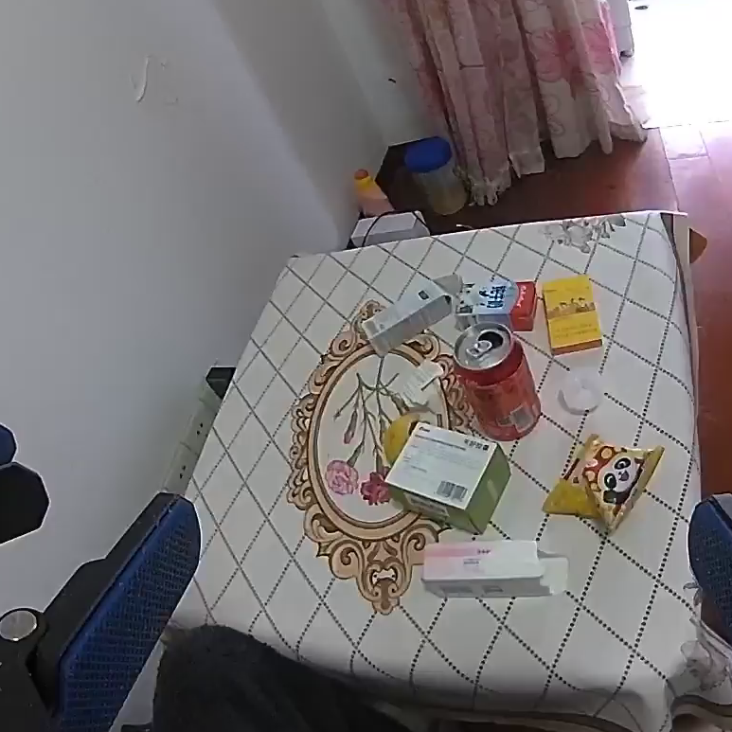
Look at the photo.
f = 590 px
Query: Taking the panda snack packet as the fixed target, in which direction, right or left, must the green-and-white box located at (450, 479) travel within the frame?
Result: right
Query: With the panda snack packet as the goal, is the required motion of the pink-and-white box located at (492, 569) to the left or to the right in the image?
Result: right
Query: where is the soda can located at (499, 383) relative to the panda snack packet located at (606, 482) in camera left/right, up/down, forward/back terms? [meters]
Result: 0.085 left, 0.079 up, 0.048 forward
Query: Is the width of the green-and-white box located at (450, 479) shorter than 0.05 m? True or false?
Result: false
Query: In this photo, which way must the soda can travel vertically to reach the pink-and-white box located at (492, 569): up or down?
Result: down
